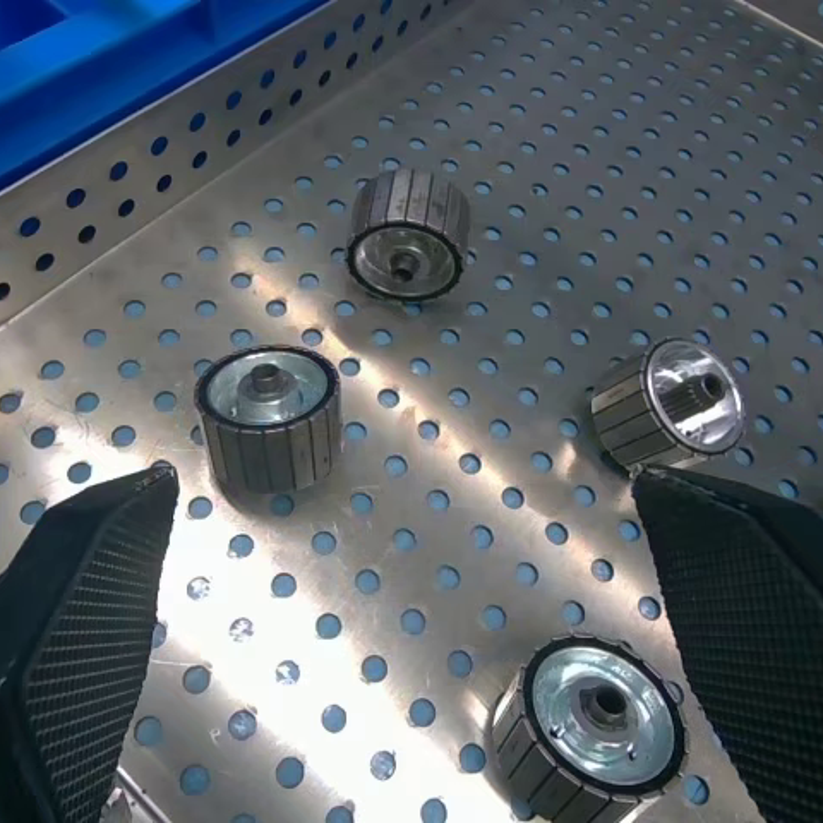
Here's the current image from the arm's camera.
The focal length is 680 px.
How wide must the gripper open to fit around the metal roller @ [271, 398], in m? About 0.037m.
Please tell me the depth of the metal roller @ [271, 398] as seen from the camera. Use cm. About 18.0cm.
